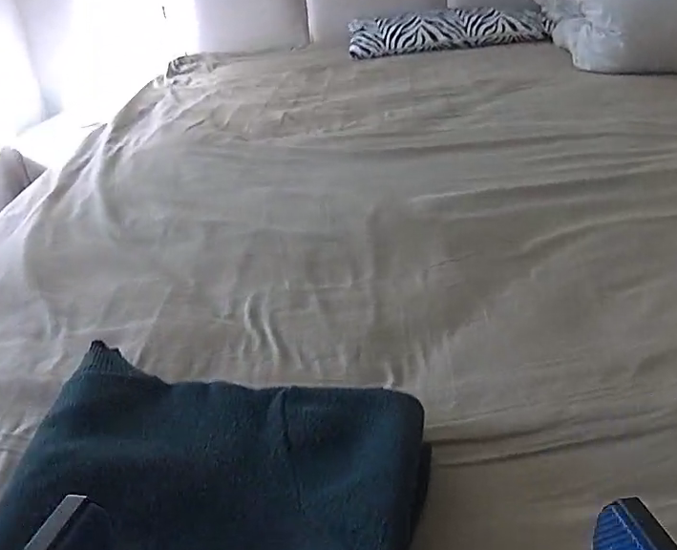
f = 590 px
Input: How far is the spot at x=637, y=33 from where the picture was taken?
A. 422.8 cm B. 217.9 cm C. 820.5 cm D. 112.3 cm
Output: D. 112.3 cm
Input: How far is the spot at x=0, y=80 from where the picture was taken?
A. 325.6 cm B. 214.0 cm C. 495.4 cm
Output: B. 214.0 cm
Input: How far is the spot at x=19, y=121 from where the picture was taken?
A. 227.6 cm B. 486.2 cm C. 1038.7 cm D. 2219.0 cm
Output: A. 227.6 cm
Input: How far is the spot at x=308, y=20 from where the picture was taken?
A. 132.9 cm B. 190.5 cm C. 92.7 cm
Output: B. 190.5 cm
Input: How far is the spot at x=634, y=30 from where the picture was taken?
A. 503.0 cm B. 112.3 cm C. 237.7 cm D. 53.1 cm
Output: B. 112.3 cm
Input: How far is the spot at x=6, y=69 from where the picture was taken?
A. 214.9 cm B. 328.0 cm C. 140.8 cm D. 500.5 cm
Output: A. 214.9 cm
